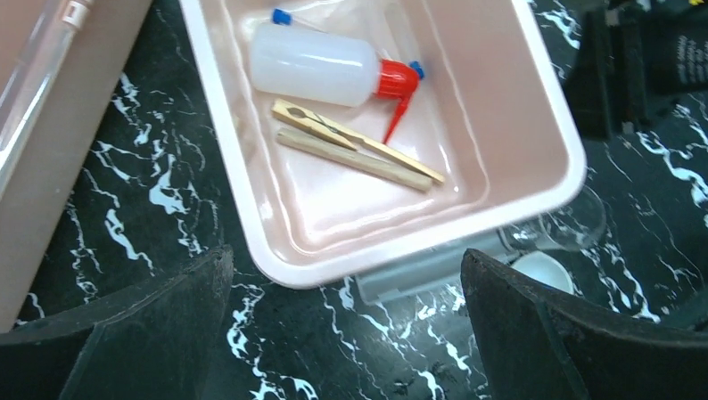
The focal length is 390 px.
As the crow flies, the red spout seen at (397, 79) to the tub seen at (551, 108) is 0.14 metres.
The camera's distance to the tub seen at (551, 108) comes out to 0.24 metres.
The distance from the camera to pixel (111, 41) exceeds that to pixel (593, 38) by 0.06 metres.
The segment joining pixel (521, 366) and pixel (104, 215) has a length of 0.37 metres.
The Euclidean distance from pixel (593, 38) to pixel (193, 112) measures 0.34 metres.
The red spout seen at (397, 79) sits 0.34 metres from the camera.
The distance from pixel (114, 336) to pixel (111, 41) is 0.34 metres.
